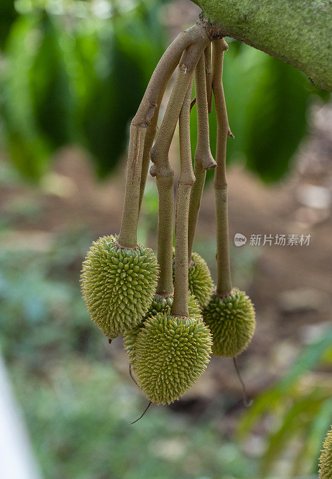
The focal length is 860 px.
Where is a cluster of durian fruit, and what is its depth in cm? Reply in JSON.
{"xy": [179, 275], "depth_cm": 50.8}
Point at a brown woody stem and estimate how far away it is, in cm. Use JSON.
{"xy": [166, 167], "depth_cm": 49.7}
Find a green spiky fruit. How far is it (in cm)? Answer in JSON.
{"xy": [118, 285], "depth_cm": 52.7}
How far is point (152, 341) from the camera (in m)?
0.525
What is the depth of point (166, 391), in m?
0.525
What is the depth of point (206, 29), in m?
0.460
